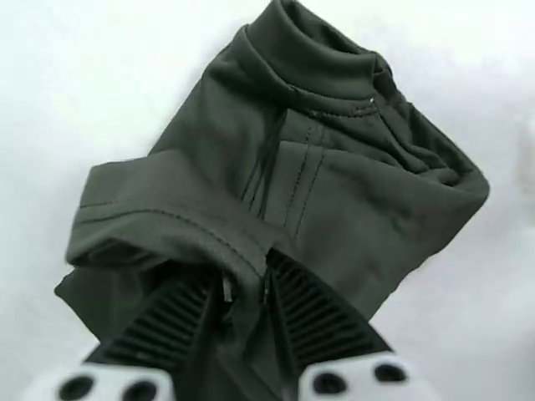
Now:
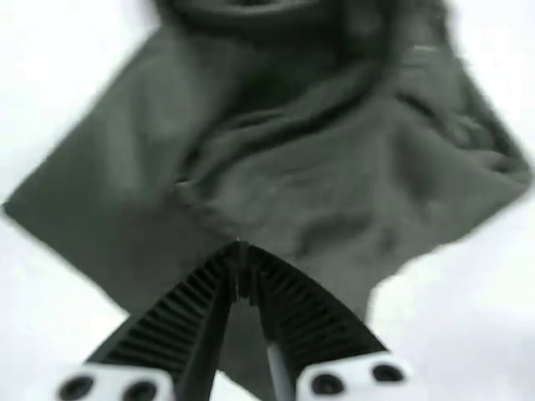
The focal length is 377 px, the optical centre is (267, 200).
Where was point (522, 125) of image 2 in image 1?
[472, 147]
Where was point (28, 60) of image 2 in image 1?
[81, 158]
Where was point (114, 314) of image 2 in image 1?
hidden
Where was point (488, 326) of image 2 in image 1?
[504, 338]
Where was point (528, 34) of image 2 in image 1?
[454, 76]
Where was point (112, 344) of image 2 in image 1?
on the gripper
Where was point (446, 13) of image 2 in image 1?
[381, 74]
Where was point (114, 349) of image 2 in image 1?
on the gripper
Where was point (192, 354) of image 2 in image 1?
on the gripper
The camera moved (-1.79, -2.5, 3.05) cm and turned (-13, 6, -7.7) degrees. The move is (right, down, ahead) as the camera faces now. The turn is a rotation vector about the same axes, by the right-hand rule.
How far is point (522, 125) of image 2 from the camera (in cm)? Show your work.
Match in image 1: (472, 147)
Lens distortion: small
With the camera's turn undone = (472, 147) rotated by (13, -6, 7.7) degrees = (443, 87)
Disparity in x = 443 − 522 = -79 px
Pixels from centre = 443 − 267 = 176 px
Depth = (focal length × move right − pixels from centre × move ahead) ÷ disparity = (377 × (-1.79) − 176 × 3.05) ÷ (-79) = (-674.83 − 536.8) ÷ (-79) = -1211.63 ÷ (-79) = 15.3 cm
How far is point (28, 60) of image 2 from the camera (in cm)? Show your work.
Match in image 1: (81, 158)
Lens distortion: small
With the camera's turn undone = (81, 158) rotated by (13, -6, 7.7) degrees = (30, 31)
Disparity in y = 31 − 60 = -29 px
Pixels from centre = 31 − 200 = -169 px
Depth = (focal length × move down − pixels from centre × move ahead) ÷ disparity = (377 × (-2.5) − (-169) × 3.05) ÷ (-29) = (-942.5 − (-515.45)) ÷ (-29) = -427.05 ÷ (-29) = 14.7 cm
